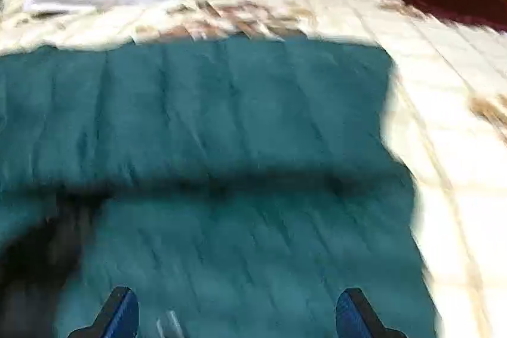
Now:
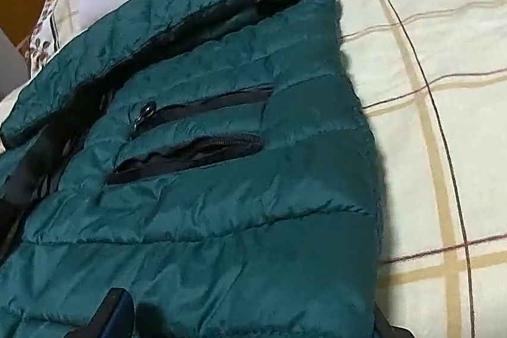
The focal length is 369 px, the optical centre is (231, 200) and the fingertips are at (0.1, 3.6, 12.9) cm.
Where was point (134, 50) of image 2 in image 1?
[138, 172]
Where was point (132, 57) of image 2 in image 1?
[133, 183]
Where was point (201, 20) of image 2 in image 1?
[251, 171]
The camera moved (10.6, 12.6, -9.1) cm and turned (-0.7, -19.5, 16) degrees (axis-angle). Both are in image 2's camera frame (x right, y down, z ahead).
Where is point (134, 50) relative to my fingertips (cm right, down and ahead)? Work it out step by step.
Match in image 1: (138, 172)
Lens distortion: too large to triangulate
Depth by eye: about 30.9 cm
Right of the camera: about -8.9 cm
Down from the camera: about -13.7 cm
From the fingertips = (right, down, depth) - fingertips = (-8.9, -13.7, 30.9) - (0.1, 3.6, 12.9) = (-9.0, -17.3, 18.0) cm
Is that point where the fingertips would close? no
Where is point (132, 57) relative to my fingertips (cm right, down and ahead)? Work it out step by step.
Match in image 1: (133, 183)
Lens distortion: too large to triangulate
Depth by eye: about 31.4 cm
Right of the camera: about -9.1 cm
Down from the camera: about -13.2 cm
From the fingertips = (right, down, depth) - fingertips = (-9.1, -13.2, 31.4) - (0.1, 3.6, 12.9) = (-9.2, -16.8, 18.5) cm
Is that point where the fingertips would close? no
